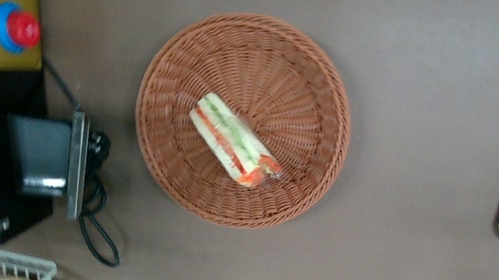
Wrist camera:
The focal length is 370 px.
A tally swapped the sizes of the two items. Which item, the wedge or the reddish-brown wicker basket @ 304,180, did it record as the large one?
the wedge
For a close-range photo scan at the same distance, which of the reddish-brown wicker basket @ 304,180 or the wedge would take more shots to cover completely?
the reddish-brown wicker basket
